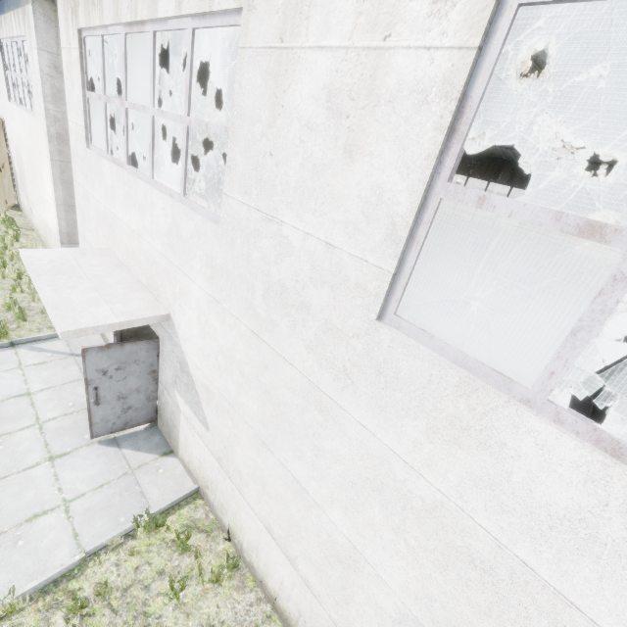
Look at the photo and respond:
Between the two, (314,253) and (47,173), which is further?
(47,173)

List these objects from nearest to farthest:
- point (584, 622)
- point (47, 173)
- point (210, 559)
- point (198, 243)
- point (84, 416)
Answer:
1. point (584, 622)
2. point (198, 243)
3. point (210, 559)
4. point (84, 416)
5. point (47, 173)

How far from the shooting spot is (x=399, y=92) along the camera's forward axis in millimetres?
2102

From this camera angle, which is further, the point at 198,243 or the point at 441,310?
the point at 441,310

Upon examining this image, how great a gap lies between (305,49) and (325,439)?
11.5 ft

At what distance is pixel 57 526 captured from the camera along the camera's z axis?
4875mm

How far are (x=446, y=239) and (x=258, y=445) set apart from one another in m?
16.9

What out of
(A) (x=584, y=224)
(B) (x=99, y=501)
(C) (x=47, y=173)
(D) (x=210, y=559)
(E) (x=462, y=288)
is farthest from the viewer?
(E) (x=462, y=288)

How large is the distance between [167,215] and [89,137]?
4.10 meters

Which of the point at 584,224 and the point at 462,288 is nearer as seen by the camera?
the point at 584,224

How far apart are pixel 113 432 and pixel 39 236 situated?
12002 mm

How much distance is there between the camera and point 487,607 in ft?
7.56

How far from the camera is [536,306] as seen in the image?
15.3 metres

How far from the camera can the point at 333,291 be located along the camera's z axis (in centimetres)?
279

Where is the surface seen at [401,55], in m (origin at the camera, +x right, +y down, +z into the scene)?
(0.57, -1.69, 2.05)

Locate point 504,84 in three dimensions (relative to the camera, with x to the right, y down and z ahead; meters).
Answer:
(5.04, -6.05, 8.30)

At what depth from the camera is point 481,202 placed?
1935mm

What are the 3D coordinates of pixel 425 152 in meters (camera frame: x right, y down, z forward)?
(0.73, -1.05, 2.05)

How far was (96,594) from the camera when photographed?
426 centimetres

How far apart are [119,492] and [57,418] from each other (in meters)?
2.30

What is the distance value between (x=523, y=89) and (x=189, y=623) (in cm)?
1318

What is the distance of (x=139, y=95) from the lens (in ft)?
26.7

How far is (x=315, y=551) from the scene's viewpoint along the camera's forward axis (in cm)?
365
